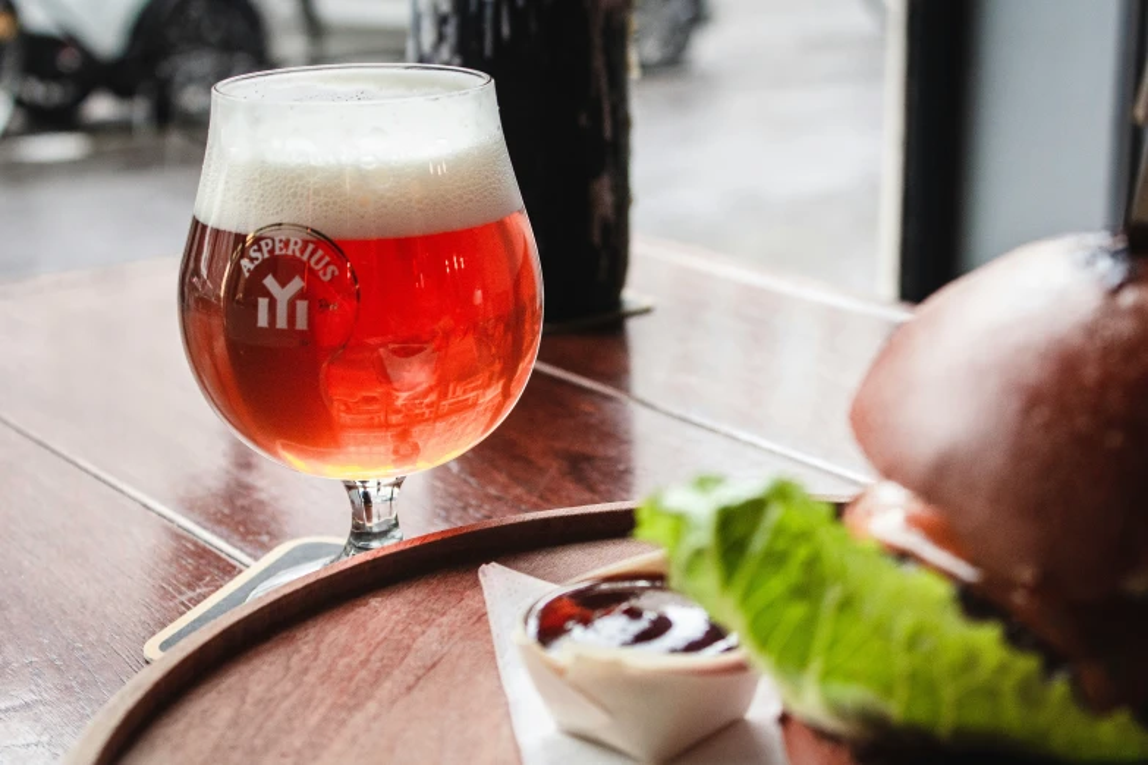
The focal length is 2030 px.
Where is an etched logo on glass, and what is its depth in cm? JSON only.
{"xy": [291, 290], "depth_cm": 52.9}
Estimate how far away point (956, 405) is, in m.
0.41
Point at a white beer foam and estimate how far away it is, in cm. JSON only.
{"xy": [357, 159], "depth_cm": 53.0}
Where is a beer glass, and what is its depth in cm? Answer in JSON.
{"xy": [359, 276], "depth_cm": 52.8}
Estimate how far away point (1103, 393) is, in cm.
39.1
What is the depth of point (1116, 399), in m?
0.39
